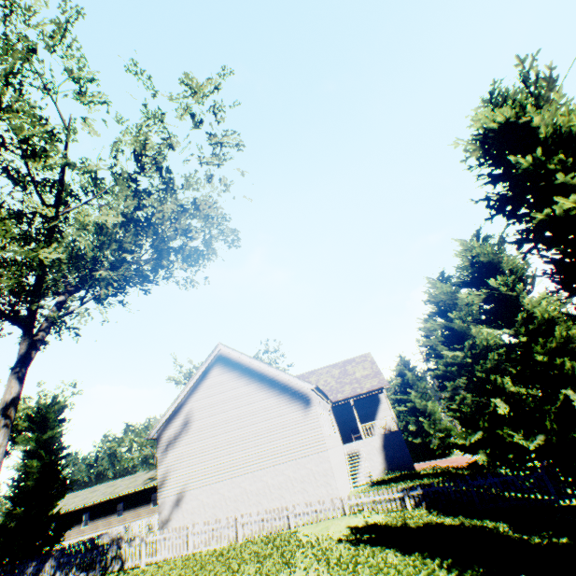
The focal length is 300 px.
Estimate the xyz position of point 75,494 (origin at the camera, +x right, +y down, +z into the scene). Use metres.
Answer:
(-31.97, 31.02, 45.80)

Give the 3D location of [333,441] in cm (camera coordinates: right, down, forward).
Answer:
(315, 1050, 2059)

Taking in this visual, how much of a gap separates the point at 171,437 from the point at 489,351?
1907cm

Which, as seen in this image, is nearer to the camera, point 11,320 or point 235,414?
point 11,320

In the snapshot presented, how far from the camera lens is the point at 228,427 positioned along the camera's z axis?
718 inches

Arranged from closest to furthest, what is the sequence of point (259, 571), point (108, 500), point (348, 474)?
point (259, 571) < point (348, 474) < point (108, 500)

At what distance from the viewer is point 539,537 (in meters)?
9.21

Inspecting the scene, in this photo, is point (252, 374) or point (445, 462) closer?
point (252, 374)

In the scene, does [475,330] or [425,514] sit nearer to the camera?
[425,514]

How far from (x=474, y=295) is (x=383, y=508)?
987cm

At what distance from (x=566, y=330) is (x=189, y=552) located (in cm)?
1873

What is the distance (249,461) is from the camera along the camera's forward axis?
56.3ft

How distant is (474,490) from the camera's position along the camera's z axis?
13249 mm

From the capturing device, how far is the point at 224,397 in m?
19.1

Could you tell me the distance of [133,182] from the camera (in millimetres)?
14823

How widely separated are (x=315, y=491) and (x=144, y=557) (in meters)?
9.02

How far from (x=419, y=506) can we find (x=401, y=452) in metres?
12.6

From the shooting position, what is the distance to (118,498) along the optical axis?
40214mm

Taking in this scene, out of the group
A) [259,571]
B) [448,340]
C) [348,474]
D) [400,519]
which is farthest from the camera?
[348,474]

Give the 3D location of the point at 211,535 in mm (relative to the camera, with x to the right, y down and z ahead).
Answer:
(-4044, 13098, 16054)

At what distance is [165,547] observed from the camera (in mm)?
15096

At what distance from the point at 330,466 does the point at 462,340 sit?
33.3 feet

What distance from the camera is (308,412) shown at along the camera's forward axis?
17539 mm
